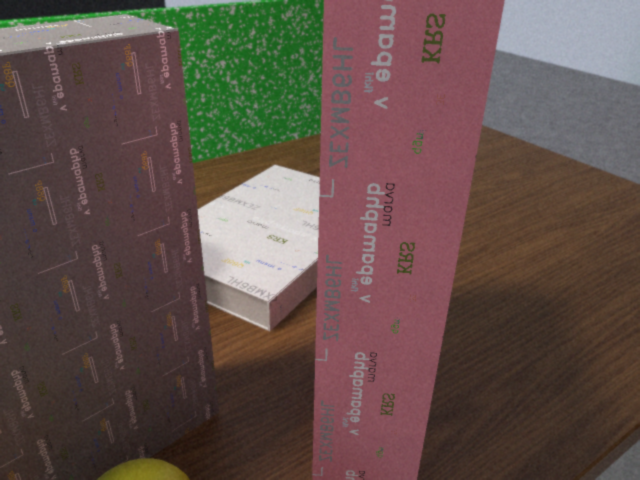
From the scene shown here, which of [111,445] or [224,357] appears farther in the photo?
[224,357]

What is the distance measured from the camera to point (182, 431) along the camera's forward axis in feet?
1.267

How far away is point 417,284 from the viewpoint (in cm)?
22.2

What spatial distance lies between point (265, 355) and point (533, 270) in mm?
300

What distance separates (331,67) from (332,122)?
19mm

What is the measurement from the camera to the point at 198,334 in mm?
359

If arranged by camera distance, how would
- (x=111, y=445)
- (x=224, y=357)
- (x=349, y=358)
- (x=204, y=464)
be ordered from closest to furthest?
1. (x=349, y=358)
2. (x=111, y=445)
3. (x=204, y=464)
4. (x=224, y=357)

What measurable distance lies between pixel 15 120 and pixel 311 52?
81.8 centimetres

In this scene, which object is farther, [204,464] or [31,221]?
[204,464]

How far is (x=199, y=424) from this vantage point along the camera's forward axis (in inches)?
15.61

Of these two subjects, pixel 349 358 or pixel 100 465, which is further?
pixel 100 465

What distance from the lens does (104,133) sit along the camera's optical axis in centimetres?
26.1

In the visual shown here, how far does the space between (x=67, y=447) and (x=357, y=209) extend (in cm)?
23.6

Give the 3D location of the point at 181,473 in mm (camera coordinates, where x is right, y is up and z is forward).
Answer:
(-77, -129, 305)

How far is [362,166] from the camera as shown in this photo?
0.197 m

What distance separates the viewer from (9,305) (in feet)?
0.856

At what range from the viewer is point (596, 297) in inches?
21.21

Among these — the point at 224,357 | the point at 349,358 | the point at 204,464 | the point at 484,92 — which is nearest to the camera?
the point at 484,92

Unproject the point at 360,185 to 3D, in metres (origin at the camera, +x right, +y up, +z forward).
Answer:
(0.015, 0.020, 0.201)

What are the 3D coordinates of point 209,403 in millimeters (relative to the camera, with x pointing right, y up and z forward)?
(-79, -117, 395)

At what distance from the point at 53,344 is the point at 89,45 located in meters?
0.151

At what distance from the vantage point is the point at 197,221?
1.054 ft

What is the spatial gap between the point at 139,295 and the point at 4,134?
0.116 meters
